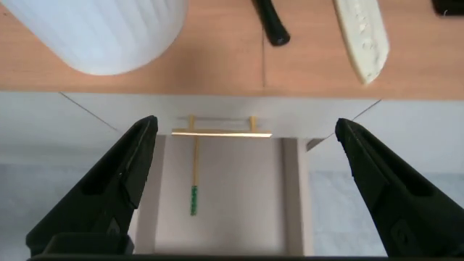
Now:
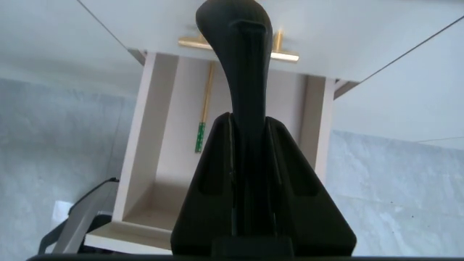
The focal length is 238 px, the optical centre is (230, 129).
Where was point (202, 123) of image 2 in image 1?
[194, 186]
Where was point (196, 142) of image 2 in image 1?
[190, 205]
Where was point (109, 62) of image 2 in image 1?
[104, 144]
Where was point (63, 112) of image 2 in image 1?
[51, 187]
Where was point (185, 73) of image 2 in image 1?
[174, 143]
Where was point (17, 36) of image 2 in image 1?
[20, 135]
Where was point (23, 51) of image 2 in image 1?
[21, 144]
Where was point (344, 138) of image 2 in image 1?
[326, 176]
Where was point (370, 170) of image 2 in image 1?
[356, 203]
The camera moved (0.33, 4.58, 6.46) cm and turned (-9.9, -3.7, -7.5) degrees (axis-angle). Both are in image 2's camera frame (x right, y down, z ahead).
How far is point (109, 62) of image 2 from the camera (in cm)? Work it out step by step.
In image 1: (104, 144)
Lens distortion: small
With the camera's turn undone = (104, 144) rotated by (9.9, 3.7, 7.5) degrees = (124, 88)
Disparity in y = 88 - 62 = 26 px
Pixels from centre = 88 - 129 = -41 px
Depth = (focal length * move down - pixels from centre * move ahead) / disparity = (238 * 4.58 - (-41) * 6.46) / 26 = (1090.04 - (-264.86)) / 26 = 1354.9 / 26 = 52.1 cm
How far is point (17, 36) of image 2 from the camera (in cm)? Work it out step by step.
In image 1: (20, 135)
Lens distortion: small
With the camera's turn undone = (20, 135) rotated by (9.9, 3.7, 7.5) degrees = (46, 69)
Disparity in y = 69 - 36 = 33 px
Pixels from centre = 69 - 129 = -60 px
Depth = (focal length * move down - pixels from centre * move ahead) / disparity = (238 * 4.58 - (-60) * 6.46) / 33 = (1090.04 - (-387.6)) / 33 = 1477.64 / 33 = 44.8 cm
